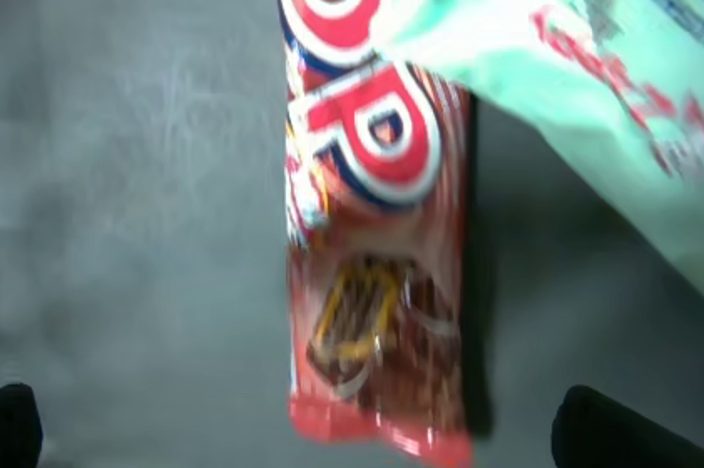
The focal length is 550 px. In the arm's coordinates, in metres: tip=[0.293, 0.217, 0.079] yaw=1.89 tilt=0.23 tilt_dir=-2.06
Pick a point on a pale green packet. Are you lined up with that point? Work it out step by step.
Pale green packet: at (658, 76)
Where the gripper would land: (316, 310)
Offset right in the image: about 0.062 m
Offset up in the image: about 0.058 m
Image right, in the arm's axes = (cos(yaw), sin(yaw)) = (cos(1.89), sin(1.89)) = (-0.314, 0.949)
Image up, in the arm's axes = (-sin(yaw), cos(yaw)) = (-0.949, -0.314)
Move = offset right * image right + offset up * image up = 0.062 * (-0.314, 0.949) + 0.058 * (-0.949, -0.314) = (-0.075, 0.041) m
New position = tip + move = (0.293, 0.217) + (-0.075, 0.041) = (0.218, 0.258) m
Distance to move = sqrt((-0.075)^2 + 0.041^2) = 0.085 m
Lined up (within 0.02 m)? 0.085 >= 0.02, so no
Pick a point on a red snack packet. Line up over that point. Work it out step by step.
Red snack packet: at (380, 226)
Where the gripper would land: (316, 310)
Offset right in the image: about 0.015 m
Offset up in the image: about 0.023 m
Image right, in the arm's axes = (cos(yaw), sin(yaw)) = (cos(1.89), sin(1.89)) = (-0.314, 0.949)
Image up, in the arm's axes = (-sin(yaw), cos(yaw)) = (-0.949, -0.314)
Move = offset right * image right + offset up * image up = 0.015 * (-0.314, 0.949) + 0.023 * (-0.949, -0.314) = (-0.027, 0.007) m
New position = tip + move = (0.293, 0.217) + (-0.027, 0.007) = (0.266, 0.224) m
Distance to move = sqrt((-0.027)^2 + 0.007^2) = 0.028 m
Lined up to begin with (within 0.02 m)? 0.028 >= 0.02, so no
